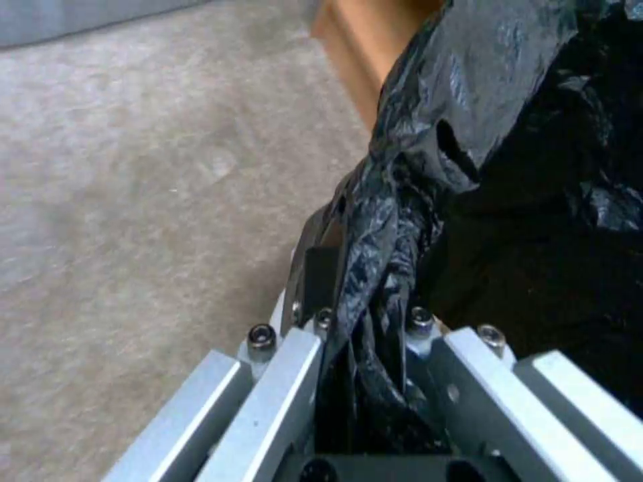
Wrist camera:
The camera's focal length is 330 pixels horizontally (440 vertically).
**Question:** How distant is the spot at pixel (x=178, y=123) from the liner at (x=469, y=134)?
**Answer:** Approximately 14.2 in

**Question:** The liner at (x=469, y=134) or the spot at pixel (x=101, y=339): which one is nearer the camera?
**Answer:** The liner at (x=469, y=134)

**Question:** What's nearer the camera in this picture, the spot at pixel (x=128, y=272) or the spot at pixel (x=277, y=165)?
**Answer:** The spot at pixel (x=128, y=272)

